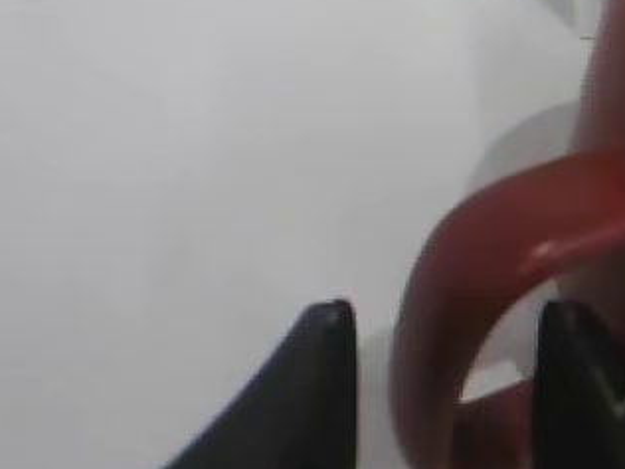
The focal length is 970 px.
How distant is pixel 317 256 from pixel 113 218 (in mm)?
44

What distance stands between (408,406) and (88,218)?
0.10m

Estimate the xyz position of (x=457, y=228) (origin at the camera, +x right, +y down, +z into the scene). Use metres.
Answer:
(0.017, -0.001, 0.113)

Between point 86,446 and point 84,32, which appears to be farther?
point 84,32

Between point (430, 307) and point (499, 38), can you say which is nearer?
point (430, 307)

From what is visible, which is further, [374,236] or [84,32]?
[84,32]

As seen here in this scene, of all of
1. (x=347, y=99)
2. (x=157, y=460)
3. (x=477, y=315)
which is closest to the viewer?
(x=477, y=315)

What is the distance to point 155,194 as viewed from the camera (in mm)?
210

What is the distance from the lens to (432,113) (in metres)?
0.22

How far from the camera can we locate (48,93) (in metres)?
0.24

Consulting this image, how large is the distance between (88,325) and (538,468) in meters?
0.10

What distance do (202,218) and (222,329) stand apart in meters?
0.03

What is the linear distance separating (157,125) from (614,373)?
0.15m

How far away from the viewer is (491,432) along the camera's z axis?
14.9cm

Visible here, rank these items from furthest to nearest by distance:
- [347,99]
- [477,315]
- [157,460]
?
1. [347,99]
2. [157,460]
3. [477,315]

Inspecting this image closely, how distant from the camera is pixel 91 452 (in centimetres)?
16.9

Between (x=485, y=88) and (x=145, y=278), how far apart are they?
8.9 centimetres

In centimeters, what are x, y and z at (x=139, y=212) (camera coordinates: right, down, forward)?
(-3.5, -0.5, 20.7)

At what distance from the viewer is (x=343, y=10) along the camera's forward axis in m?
0.25

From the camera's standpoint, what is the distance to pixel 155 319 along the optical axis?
0.611 ft

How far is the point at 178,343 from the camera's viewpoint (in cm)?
18.2

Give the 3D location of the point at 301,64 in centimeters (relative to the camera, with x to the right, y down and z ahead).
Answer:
(-0.3, -4.1, 23.7)

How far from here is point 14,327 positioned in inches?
7.45
